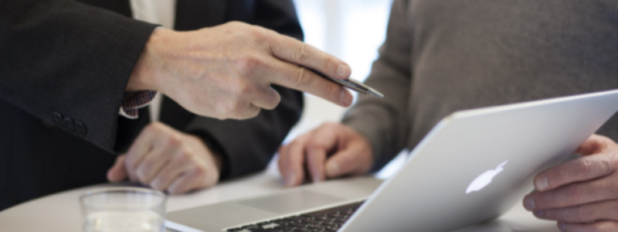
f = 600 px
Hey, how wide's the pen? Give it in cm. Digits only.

0.9

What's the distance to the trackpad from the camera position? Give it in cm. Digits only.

60.2

